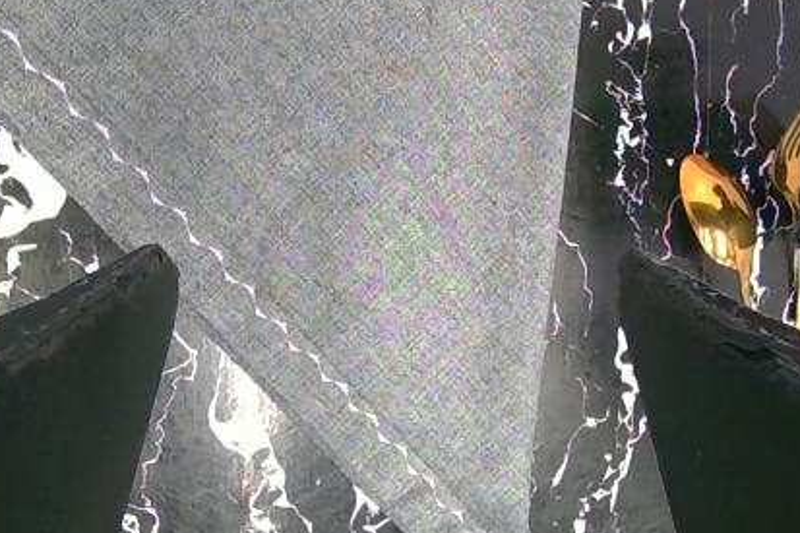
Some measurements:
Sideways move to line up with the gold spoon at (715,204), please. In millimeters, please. 174 mm right
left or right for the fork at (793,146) right
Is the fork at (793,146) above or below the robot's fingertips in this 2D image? above
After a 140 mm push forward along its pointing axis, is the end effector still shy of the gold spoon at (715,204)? yes
